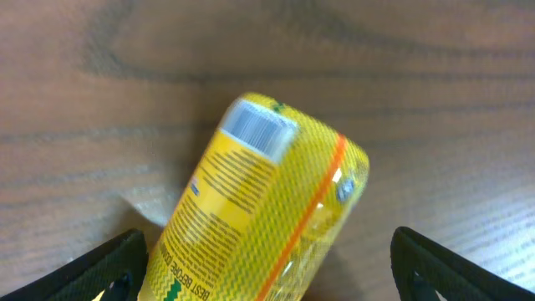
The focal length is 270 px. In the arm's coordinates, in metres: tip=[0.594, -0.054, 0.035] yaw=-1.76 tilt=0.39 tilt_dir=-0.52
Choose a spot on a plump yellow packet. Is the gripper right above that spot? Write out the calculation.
Plump yellow packet: at (267, 192)
Spot straight below the gripper: (264, 248)
Offset right in the picture ≈ -0.001 m
Offset up in the picture ≈ 0.023 m
Picture right, in the arm's axes = (cos(yaw), sin(yaw)) = (cos(-1.76), sin(-1.76)) = (-0.188, -0.982)
Picture up, in the arm's axes = (-sin(yaw), cos(yaw)) = (0.982, -0.188)
Move = offset right × picture right + offset up × picture up = -0.001 × (-0.188, -0.982) + 0.023 × (0.982, -0.188) = (0.023, -0.003) m
New position = tip + move = (0.594, -0.054) + (0.023, -0.003) = (0.617, -0.057) m
Length of the move = √(0.023² + (-0.003)²) = 0.023 m
Lined up (within 0.02 m)? 0.023 ≥ 0.02, so no
